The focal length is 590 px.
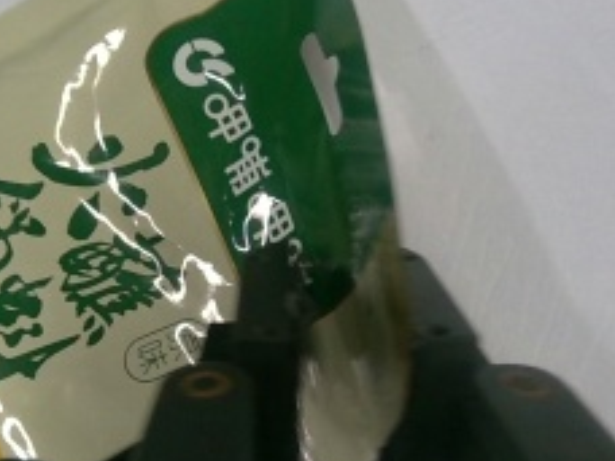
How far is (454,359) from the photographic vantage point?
7.2 centimetres

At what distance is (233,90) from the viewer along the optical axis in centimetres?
12.3

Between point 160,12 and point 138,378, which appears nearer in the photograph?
point 138,378

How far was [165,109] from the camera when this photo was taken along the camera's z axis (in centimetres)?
12.5

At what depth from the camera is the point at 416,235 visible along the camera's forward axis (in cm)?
11.6

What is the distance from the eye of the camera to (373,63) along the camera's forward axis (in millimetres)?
126

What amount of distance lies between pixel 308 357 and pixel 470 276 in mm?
41

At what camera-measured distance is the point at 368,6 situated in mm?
129

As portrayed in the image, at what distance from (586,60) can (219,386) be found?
9.6cm

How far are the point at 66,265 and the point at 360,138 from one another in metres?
0.065

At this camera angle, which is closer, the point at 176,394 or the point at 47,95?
the point at 176,394

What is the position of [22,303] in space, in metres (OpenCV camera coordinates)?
(-0.058, 0.015, 0.116)

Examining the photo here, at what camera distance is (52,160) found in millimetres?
125

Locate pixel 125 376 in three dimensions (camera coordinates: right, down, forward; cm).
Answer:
(-3.5, 2.8, 11.1)

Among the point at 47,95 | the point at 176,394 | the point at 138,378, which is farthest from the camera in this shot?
the point at 47,95

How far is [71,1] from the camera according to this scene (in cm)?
14.1

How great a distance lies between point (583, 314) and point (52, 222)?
0.347 ft

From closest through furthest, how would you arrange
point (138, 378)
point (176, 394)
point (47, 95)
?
point (176, 394), point (138, 378), point (47, 95)

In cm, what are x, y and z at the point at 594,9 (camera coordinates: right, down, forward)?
(5.6, -4.4, 12.0)

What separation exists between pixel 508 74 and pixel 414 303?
63 mm

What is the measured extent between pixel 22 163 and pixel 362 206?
0.259 ft

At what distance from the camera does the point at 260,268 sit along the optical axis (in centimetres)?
9.2

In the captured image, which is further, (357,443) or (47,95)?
(47,95)
